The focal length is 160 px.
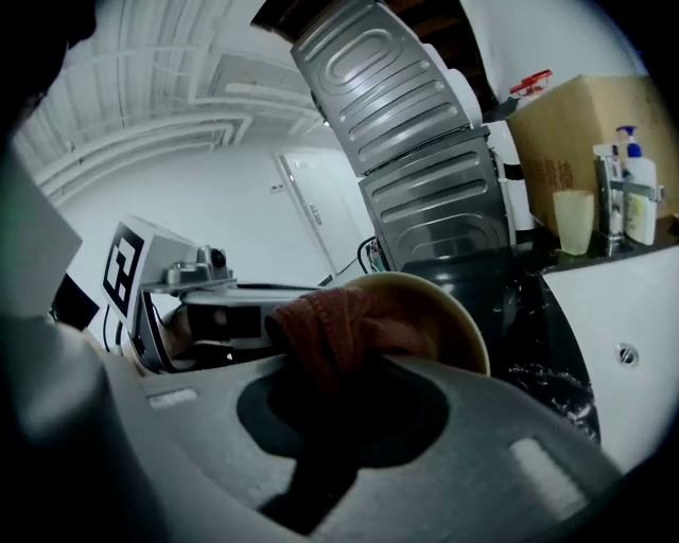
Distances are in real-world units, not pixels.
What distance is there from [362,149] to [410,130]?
0.649 feet

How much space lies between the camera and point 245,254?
160.6cm

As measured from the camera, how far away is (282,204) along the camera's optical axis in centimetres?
199.4

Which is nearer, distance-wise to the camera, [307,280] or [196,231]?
[196,231]

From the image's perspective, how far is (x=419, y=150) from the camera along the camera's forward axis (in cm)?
45.3

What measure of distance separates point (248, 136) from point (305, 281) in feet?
7.237

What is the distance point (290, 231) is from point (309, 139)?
6.081ft

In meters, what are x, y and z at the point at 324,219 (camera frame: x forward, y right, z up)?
(2.449, -0.299, 0.769)

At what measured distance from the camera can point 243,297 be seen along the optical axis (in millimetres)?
87

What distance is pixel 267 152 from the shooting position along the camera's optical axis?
186.5 cm

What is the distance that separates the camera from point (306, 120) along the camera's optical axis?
188.0 centimetres

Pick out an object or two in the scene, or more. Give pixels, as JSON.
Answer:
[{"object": "cream bowl", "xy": [464, 328]}]

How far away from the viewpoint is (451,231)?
20.86 inches

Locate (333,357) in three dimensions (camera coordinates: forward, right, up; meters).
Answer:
(0.079, -0.005, -0.048)

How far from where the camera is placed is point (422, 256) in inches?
25.24

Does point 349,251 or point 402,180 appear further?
point 349,251

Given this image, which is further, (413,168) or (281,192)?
(281,192)

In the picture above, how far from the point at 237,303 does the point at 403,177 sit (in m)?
0.645
